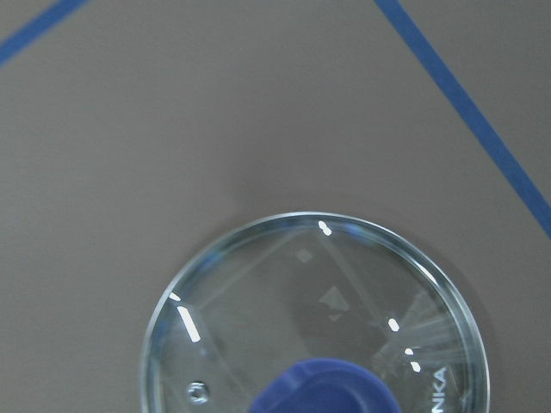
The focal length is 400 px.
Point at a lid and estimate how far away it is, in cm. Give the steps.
Pixel: (306, 310)
Edge pixels: (154, 312), (469, 312)
Size in pixels = 469 - 154 = 315 px
Physical size ≈ 16.6 cm
Depth = focal length × physical size / size in pixels = 400 × 16.6 / 315 = 21.1 cm
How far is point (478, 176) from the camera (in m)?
0.213
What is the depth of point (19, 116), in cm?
21.4
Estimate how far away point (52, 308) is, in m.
0.213
